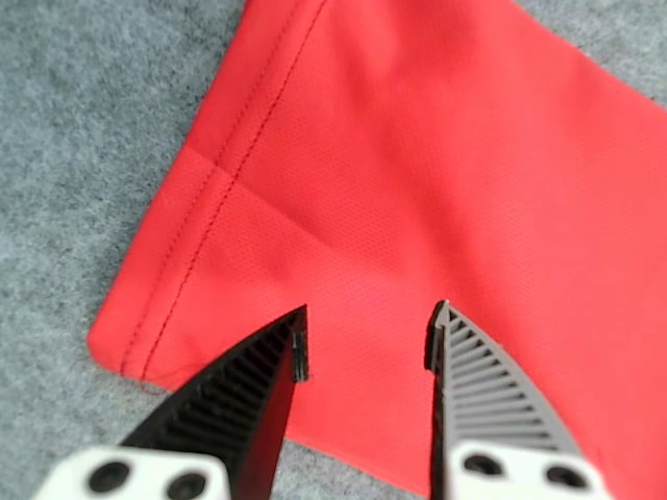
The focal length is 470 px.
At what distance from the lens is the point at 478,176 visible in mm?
155

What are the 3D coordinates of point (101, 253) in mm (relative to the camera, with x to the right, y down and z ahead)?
(-68, 2, 144)

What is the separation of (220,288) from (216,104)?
5.6 cm

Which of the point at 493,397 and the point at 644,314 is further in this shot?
the point at 644,314

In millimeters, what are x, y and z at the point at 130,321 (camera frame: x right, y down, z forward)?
(-59, 23, 145)

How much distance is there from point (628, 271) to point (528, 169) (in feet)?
0.175

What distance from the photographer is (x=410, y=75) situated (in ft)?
0.492

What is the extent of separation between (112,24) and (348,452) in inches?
5.94

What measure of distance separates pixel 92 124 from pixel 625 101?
6.80 inches

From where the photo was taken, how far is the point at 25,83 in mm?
136

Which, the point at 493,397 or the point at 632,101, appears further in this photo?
the point at 632,101

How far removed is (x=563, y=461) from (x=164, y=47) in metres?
0.141

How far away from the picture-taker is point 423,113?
0.151 m

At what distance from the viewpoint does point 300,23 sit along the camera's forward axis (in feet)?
0.469

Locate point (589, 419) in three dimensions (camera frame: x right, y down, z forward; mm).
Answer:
(96, 63, 172)

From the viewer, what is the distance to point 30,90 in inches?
5.36

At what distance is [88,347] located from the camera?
14.7cm

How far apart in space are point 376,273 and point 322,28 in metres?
0.078

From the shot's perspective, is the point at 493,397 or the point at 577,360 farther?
the point at 577,360

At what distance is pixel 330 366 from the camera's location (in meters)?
0.155

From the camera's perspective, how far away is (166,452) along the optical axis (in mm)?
78
